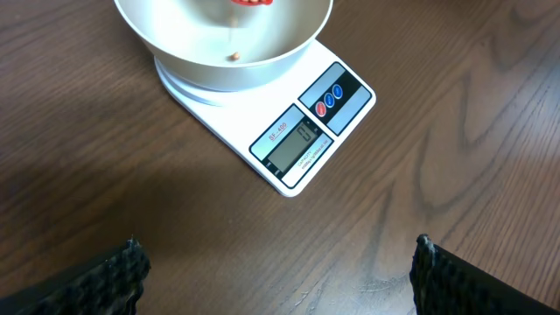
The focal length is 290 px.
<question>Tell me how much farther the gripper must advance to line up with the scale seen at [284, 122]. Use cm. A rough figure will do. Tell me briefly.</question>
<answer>Still 19 cm.</answer>
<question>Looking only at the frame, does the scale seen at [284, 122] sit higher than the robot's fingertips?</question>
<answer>Yes.</answer>
